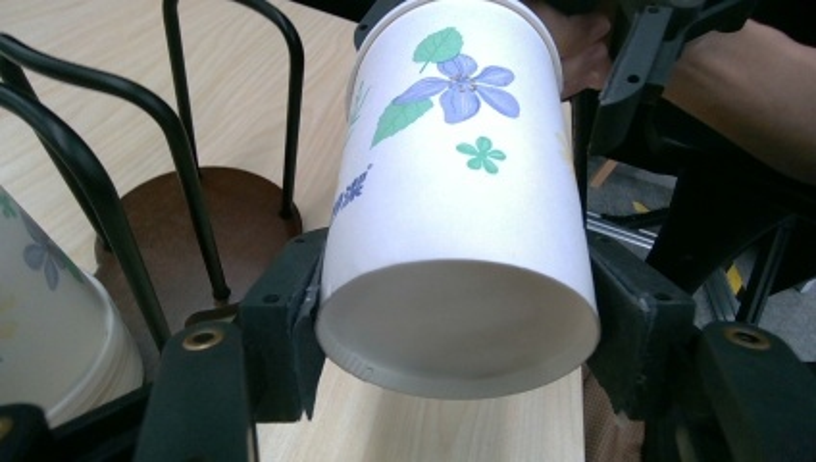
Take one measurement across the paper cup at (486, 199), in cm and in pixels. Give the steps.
Real size: about 4.3 cm
Edges: (337, 199), (578, 199)
Size in pixels = 578 - 337 = 241 px
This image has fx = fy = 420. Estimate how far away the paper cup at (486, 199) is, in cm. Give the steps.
Depth = focal length * real size / size in pixels = 420 * 4.3 / 241 = 7.5 cm
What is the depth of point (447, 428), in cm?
20.3
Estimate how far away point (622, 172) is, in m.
1.678
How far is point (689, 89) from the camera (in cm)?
25.4
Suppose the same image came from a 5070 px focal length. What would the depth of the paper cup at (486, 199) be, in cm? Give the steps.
Depth = focal length * real size / size in pixels = 5070 * 4.3 / 241 = 90.5 cm
